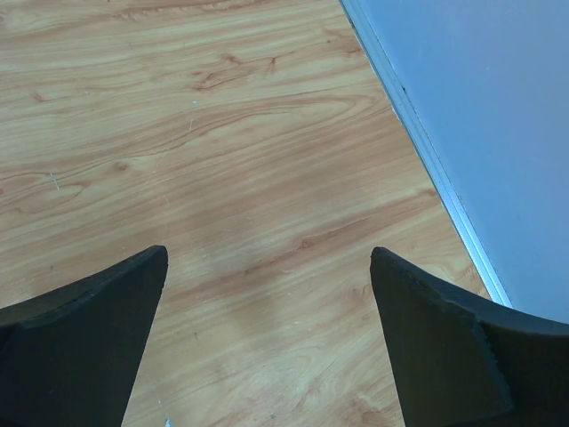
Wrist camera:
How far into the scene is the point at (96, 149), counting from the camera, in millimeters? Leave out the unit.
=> 267
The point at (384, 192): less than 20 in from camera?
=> yes
